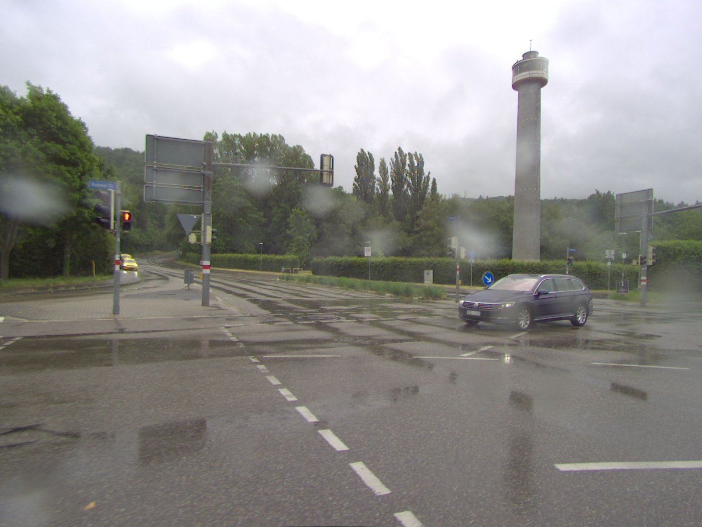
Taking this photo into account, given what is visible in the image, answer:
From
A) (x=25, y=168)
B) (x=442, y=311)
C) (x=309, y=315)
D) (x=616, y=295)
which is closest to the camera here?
(x=309, y=315)

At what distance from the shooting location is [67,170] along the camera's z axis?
24.4 m

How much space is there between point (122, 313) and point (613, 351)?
1189 centimetres

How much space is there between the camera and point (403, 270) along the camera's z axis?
158ft

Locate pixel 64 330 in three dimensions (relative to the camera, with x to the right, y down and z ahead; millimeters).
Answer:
(-6362, 1439, 9287)

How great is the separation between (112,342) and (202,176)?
22.1ft

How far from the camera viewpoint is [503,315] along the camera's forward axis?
11.6 metres

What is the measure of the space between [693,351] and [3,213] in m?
32.0

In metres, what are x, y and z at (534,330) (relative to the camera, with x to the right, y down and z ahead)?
(4.83, 1.71, 11.65)

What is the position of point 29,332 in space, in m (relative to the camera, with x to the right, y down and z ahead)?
(-6.77, 1.39, 8.77)

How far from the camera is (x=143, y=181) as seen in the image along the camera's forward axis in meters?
15.6

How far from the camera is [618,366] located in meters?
7.02

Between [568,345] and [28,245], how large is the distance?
41011 millimetres

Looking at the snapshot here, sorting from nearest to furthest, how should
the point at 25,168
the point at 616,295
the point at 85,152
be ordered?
the point at 25,168 → the point at 85,152 → the point at 616,295

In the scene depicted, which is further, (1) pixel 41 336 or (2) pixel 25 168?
(2) pixel 25 168

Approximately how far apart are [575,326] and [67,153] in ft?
88.6

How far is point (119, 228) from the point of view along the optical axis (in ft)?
41.4

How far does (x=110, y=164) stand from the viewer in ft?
120

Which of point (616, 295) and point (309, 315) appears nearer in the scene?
point (309, 315)

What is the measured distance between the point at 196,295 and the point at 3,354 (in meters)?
15.9

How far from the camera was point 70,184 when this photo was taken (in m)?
24.6

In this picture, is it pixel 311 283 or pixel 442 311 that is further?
pixel 311 283

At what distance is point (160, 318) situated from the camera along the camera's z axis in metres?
11.1
